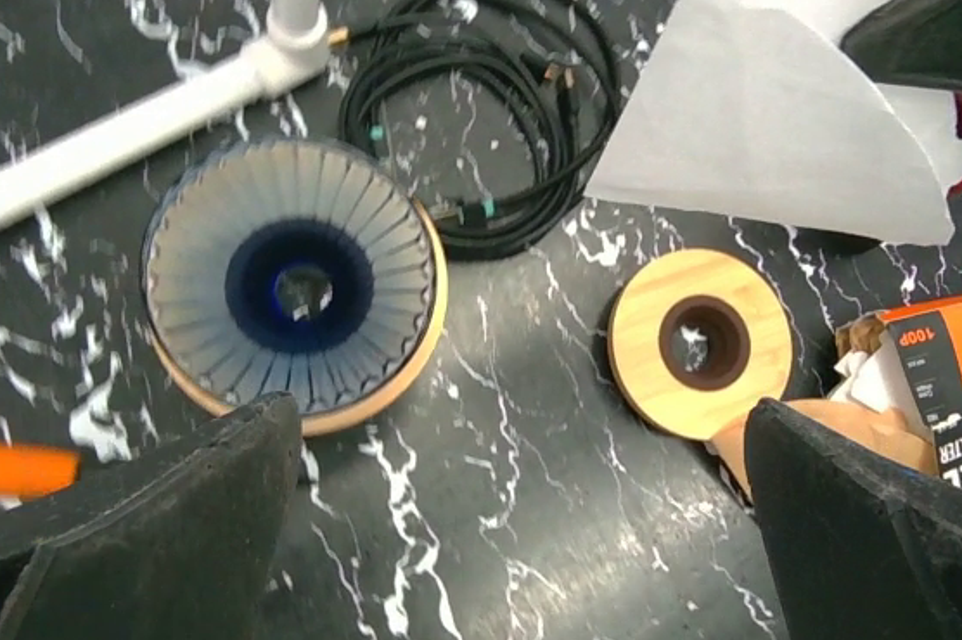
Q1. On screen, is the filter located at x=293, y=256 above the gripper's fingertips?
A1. yes

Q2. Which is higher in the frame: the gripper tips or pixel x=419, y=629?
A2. the gripper tips

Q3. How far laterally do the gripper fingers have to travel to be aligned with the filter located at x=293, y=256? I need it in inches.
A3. 4 in left

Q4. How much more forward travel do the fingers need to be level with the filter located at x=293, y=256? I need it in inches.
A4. 5 in

